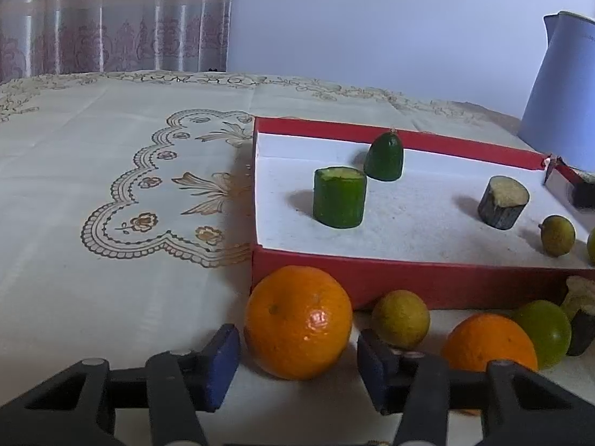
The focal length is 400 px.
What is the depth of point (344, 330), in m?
0.140
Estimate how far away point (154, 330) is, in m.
0.166
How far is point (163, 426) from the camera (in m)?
0.067
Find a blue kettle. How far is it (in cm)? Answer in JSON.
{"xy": [570, 118], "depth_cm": 46.2}
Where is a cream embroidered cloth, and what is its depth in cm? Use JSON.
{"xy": [63, 220], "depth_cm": 22.3}
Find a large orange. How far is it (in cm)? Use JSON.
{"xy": [298, 320], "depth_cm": 13.3}
